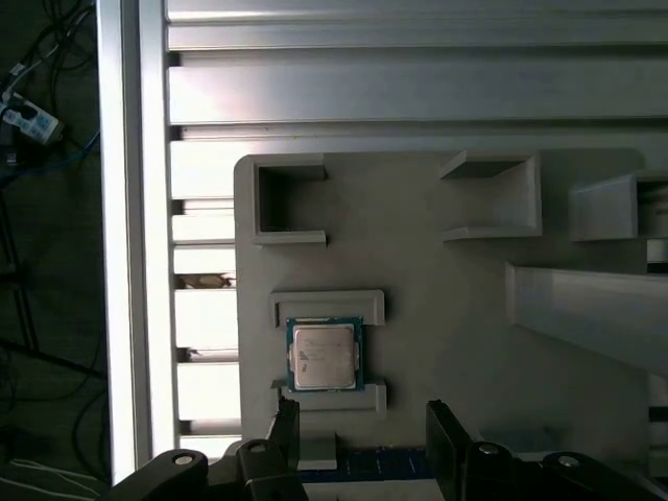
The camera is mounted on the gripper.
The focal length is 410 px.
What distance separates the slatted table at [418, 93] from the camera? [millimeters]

220 mm

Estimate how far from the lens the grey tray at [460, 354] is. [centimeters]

21.6 cm

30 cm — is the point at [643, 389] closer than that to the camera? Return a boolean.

true

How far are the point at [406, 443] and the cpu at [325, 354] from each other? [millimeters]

68 mm

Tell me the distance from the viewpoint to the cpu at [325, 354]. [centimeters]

20.2 cm

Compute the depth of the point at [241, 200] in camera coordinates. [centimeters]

21.4 cm

